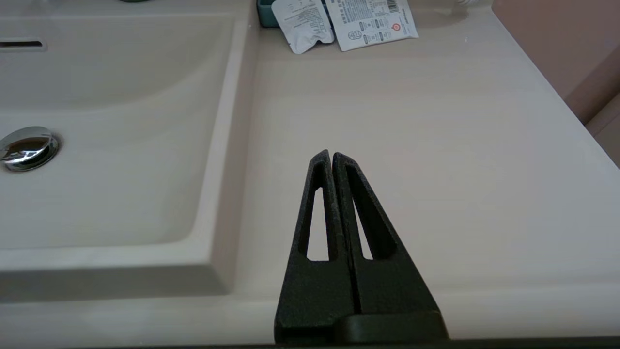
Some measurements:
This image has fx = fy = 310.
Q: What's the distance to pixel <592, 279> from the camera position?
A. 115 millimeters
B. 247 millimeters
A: B
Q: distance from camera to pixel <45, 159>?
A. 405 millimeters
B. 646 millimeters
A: A
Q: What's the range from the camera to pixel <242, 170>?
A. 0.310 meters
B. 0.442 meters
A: A
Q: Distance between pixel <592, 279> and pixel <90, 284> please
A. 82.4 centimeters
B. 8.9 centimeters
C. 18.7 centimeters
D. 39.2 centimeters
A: D
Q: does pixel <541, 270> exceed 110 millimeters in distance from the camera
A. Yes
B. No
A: A
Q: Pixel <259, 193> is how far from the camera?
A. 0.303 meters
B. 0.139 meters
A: A
